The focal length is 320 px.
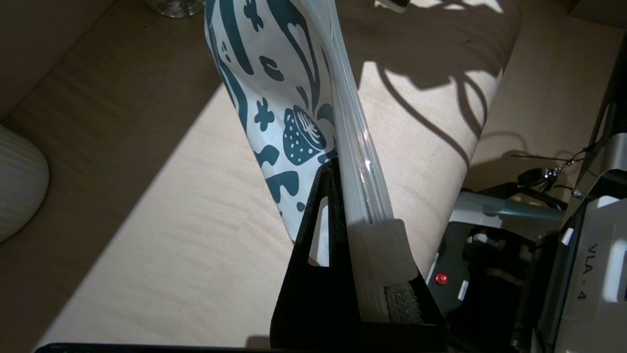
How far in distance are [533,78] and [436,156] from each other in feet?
3.834

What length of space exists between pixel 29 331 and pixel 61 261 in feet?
0.147

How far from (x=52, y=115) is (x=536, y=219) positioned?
851mm

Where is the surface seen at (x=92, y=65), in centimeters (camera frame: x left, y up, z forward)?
(19.5, 10.2, 27.8)

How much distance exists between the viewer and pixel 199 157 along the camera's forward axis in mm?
241

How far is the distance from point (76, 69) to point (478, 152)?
1068mm

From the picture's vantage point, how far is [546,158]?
3.368ft

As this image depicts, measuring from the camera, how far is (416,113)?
244 millimetres

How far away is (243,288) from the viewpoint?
207 mm

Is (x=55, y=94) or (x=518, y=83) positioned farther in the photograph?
(x=518, y=83)

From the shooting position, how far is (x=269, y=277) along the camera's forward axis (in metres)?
0.208

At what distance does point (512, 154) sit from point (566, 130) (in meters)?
0.216

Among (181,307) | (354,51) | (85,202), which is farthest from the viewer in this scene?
(354,51)

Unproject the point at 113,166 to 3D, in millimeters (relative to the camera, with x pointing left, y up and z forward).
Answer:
(154, 12, 242)

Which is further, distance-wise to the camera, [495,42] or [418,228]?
[495,42]

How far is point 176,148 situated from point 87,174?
2.75 inches

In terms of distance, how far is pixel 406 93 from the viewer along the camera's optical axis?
25.0 centimetres

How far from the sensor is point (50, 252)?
221 mm

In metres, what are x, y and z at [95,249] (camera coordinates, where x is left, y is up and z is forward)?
(0.153, -0.047, 0.221)

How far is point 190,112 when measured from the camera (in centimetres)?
25.5

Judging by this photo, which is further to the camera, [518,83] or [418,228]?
[518,83]

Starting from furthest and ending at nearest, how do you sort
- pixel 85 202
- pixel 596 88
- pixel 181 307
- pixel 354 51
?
pixel 596 88, pixel 354 51, pixel 85 202, pixel 181 307

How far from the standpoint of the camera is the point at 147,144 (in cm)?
24.7
